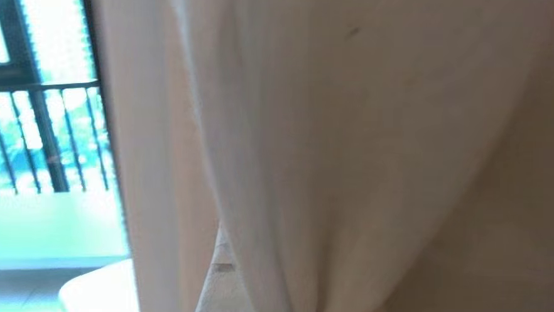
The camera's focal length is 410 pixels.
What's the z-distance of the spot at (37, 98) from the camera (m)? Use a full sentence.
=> In this image, the depth of the spot at (37, 98) is roughly 1.73 meters.
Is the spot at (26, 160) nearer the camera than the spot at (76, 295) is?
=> No.
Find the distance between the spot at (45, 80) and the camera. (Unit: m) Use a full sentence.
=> The camera is separated from the spot at (45, 80) by 1.71 meters.
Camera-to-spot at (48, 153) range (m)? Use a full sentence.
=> In camera coordinates, the spot at (48, 153) has a depth of 1.82 meters.
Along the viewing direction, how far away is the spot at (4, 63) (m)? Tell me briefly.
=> The spot at (4, 63) is at a depth of 1.68 meters.
